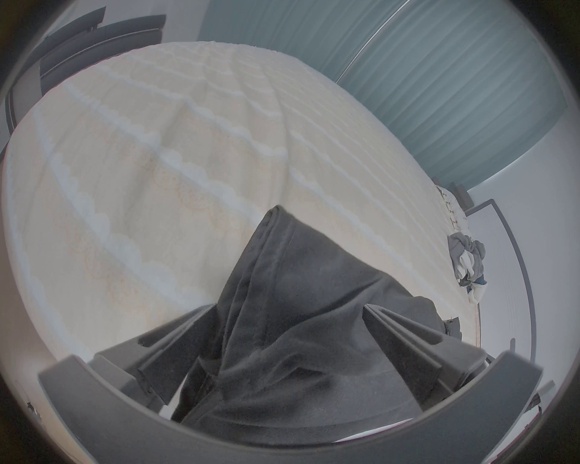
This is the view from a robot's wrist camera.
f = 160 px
Question: closest to cam between the point at <212, 346> and the point at <391, 252>?
Answer: The point at <212, 346>

Question: the camera and the point at <411, 235> more than 0.4m apart?
Answer: No

Question: Depth of the point at <398, 270> from the viewer? (Unit: meters)
Answer: 0.193m

Question: depth from camera for the point at <372, 138>
(Unit: meters)
Answer: 0.419m

Question: The point at <157, 219> and the point at <197, 140>: which is further from the camera?
Answer: The point at <197, 140>

Question: Between the point at <157, 219> and the point at <411, 235>, what's the distance? (Unit: meters)
Answer: 0.378m

Question: What's the straight distance from the point at <391, 252> over to the point at <212, 346>? (Unit: meters)
Answer: 0.231m

